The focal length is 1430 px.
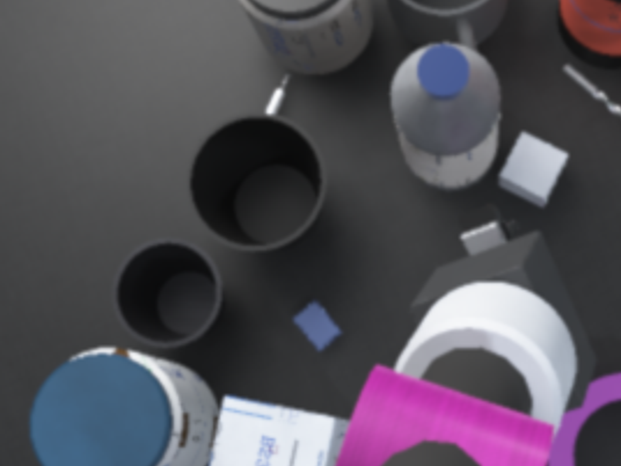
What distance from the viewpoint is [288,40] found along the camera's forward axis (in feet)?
3.078

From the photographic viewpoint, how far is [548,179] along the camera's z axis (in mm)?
961

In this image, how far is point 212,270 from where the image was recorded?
941mm

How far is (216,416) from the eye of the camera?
0.982 meters

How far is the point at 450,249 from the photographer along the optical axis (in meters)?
0.996

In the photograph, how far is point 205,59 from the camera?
1.036 meters

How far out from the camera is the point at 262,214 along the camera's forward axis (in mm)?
1011
